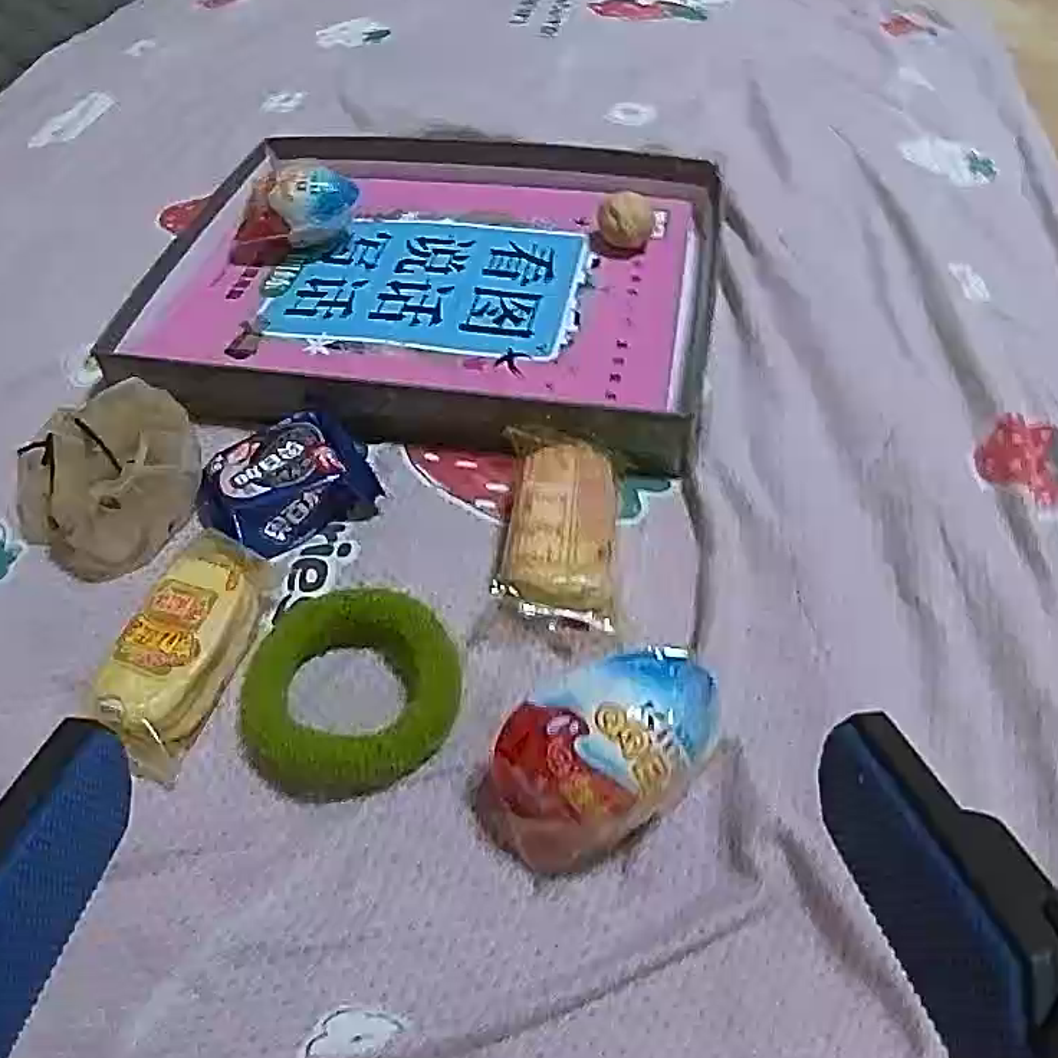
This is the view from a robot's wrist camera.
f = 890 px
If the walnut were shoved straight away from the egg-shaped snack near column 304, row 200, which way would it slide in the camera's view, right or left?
right
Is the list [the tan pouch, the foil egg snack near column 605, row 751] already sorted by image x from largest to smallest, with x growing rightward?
no
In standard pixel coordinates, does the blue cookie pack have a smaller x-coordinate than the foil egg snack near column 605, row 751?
yes
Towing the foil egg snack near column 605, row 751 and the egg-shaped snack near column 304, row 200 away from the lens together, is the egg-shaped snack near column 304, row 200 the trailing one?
no
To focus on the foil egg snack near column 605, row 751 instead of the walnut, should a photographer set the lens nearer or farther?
nearer
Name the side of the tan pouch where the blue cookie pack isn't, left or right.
left
